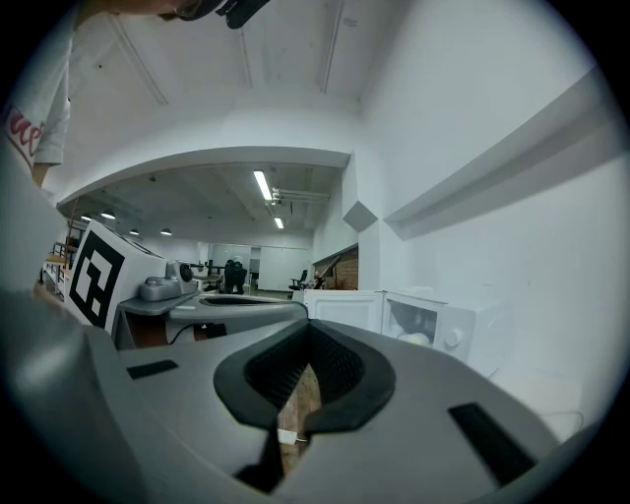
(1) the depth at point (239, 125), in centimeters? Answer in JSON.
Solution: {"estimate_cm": 116.7}
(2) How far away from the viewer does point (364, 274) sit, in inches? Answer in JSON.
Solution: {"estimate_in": 47.9}
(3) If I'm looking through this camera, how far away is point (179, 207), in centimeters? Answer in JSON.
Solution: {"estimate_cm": 470.8}
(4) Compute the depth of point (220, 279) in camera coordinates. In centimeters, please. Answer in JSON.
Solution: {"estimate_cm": 314.0}
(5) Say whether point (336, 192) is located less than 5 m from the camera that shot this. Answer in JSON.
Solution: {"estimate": true}
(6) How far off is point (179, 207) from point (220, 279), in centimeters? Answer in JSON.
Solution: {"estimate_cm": 426.9}
